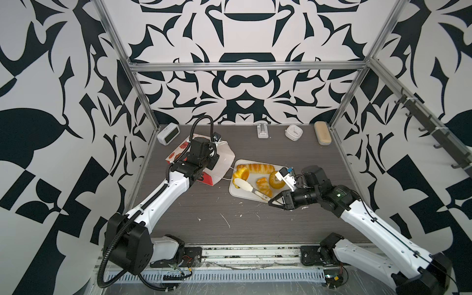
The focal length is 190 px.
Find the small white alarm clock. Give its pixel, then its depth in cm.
(293, 132), 115.0 cm
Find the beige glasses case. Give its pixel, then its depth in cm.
(323, 136), 112.5 cm
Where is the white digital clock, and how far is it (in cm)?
(167, 135), 108.9 cm
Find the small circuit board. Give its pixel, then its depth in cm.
(333, 276), 71.4 cm
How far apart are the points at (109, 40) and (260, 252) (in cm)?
113.5
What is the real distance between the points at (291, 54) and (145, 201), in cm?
89.6
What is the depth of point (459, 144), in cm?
55.3
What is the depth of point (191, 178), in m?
0.578
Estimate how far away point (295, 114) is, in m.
1.228
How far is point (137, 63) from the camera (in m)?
0.948
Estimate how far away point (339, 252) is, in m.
0.620
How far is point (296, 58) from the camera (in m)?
0.936
